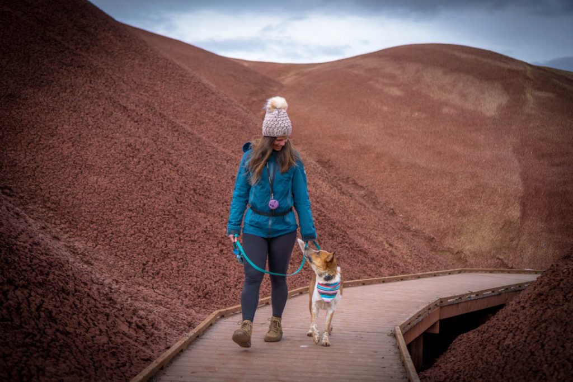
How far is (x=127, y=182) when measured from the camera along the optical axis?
11.2 meters

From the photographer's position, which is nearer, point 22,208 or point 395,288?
point 22,208

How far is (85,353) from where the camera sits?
4.81 m

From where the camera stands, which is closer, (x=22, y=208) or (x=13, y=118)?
(x=22, y=208)

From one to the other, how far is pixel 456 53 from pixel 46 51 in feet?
93.4

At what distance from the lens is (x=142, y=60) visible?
20.6 m

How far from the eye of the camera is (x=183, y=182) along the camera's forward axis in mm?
12117

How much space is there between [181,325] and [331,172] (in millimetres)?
16468

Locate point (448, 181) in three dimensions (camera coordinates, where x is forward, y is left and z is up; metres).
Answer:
(22.27, -7.33, 0.43)

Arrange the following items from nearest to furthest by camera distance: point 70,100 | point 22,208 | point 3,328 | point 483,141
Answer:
point 3,328 → point 22,208 → point 70,100 → point 483,141

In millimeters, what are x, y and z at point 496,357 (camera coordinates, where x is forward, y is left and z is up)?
(5383, -2291, -1823)

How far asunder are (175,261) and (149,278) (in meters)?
0.89

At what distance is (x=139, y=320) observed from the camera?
6.28 metres

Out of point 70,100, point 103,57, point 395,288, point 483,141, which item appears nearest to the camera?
point 395,288

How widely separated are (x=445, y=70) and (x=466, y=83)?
2.20 m

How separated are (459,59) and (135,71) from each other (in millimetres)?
23776

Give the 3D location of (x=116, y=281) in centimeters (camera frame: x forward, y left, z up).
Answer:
(773, 267, -142)

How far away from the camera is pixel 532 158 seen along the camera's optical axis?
78.7ft

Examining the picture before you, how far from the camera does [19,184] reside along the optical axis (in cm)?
984

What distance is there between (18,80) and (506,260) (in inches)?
696

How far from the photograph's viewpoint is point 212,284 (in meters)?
8.98

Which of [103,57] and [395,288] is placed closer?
[395,288]

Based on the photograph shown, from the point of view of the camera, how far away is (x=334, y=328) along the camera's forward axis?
6.67m
